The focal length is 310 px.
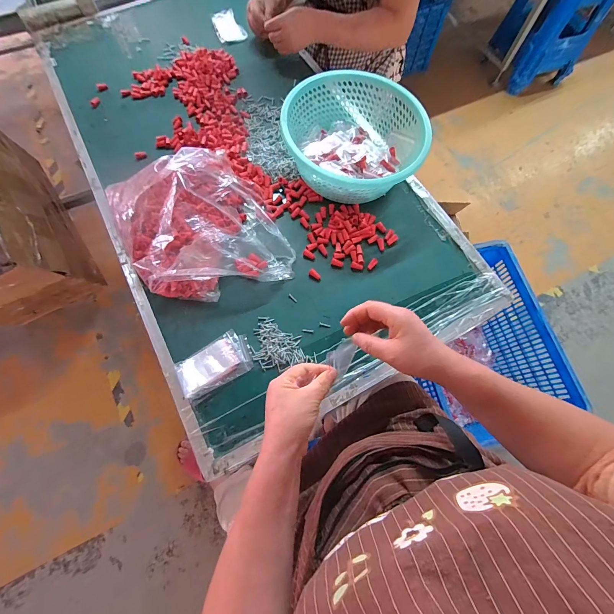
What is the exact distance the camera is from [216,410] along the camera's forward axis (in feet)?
1.61

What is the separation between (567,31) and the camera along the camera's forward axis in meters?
1.64

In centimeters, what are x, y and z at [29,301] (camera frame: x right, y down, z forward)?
(-105.3, -2.1, 116.7)

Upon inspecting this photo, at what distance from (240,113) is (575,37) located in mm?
2128

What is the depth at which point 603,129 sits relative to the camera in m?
1.77

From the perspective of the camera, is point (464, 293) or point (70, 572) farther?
point (70, 572)

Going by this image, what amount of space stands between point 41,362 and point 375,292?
4.645 ft

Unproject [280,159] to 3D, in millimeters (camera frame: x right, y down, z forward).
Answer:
(-57, -314, 653)

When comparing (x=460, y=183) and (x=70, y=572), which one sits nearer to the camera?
(x=70, y=572)

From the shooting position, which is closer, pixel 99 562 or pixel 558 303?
pixel 99 562

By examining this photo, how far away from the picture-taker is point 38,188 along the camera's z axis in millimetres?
1157

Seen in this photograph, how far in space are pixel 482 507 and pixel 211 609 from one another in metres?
0.27

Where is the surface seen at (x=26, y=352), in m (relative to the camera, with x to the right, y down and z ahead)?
(-1.159, 0.188, 1.271)

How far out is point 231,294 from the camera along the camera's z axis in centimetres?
56.1

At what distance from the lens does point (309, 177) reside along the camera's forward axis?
58.7cm

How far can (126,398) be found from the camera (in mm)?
1205

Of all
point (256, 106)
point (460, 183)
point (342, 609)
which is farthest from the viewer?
point (460, 183)

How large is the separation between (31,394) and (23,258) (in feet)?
2.08

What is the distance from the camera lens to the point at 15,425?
1193 millimetres

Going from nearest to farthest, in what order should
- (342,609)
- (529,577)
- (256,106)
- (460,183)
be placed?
(529,577), (342,609), (256,106), (460,183)

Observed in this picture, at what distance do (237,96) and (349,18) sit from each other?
0.32 meters

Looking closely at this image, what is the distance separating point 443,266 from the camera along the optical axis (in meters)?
0.57

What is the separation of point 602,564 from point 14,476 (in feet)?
5.46
